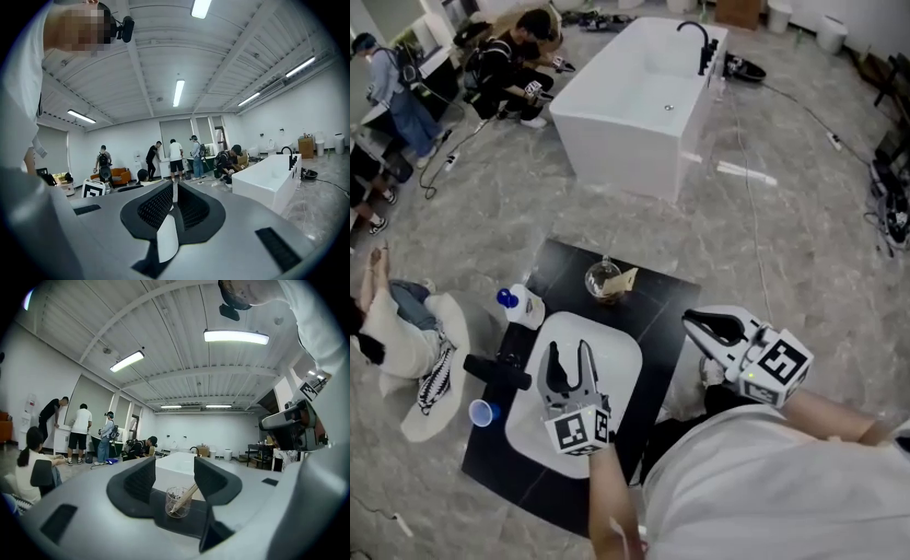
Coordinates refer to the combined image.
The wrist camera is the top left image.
Operator: If you measured straight from the point at (131, 85) to the point at (137, 120) with a ruler, what would you get? Roughly is fine.
Robot: 1.9 m
Operator: Range to the point at (137, 120)? Roughly is fine.
Robot: 3.5 m
Operator: is the point at (179, 160) closer than 1.6 m to the camera
(yes/no)
Robot: no
Operator: Camera distance of the point at (152, 115)? Roughly is fine.
Robot: 3.3 m
Operator: From the camera's viewpoint, is the point at (141, 134) closer in than the point at (213, 70)? (yes/no)
Robot: no
Operator: i need the depth for the point at (234, 111)
Roughly is fine.
Robot: 3.9 m
Operator: Estimate the true distance between the point at (152, 115) and the point at (213, 70). Roughly is fine.
Robot: 2.7 m
Operator: What's the length of the vector from the point at (141, 134) to the point at (179, 160)? Roughly is fine.
Robot: 2.0 m
